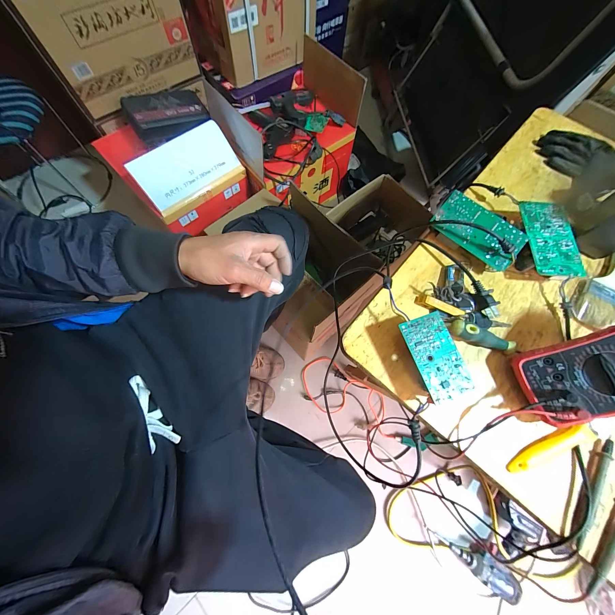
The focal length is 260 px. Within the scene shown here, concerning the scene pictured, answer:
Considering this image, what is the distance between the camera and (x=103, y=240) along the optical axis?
0.934ft

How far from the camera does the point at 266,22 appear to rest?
72.1 centimetres

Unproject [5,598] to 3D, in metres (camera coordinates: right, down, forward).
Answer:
(-0.205, 0.198, 0.180)

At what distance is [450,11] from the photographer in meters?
0.757

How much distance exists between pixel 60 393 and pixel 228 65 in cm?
98.8

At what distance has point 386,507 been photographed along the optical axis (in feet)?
2.388

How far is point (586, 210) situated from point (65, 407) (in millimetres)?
743

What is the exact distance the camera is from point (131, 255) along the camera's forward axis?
0.299 meters

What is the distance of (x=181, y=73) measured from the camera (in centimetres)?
79.0

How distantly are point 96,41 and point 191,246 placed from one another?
2.538 ft

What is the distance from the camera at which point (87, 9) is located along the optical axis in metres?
0.598

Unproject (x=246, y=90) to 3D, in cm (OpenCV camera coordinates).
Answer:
(-19.3, -68.3, 83.3)

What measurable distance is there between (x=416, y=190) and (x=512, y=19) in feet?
1.725

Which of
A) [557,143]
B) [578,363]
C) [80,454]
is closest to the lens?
[80,454]

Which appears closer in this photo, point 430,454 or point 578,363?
point 578,363

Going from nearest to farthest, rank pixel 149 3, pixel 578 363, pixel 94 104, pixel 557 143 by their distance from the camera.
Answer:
pixel 578 363, pixel 557 143, pixel 149 3, pixel 94 104

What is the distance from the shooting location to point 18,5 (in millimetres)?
542

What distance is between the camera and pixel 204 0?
0.673 m

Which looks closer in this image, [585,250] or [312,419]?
[585,250]

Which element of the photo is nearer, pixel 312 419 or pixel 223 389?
pixel 223 389

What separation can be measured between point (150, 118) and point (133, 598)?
0.967 m

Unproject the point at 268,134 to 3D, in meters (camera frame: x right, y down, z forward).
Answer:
(-0.119, -0.531, 0.810)

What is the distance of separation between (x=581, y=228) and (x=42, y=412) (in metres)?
0.712
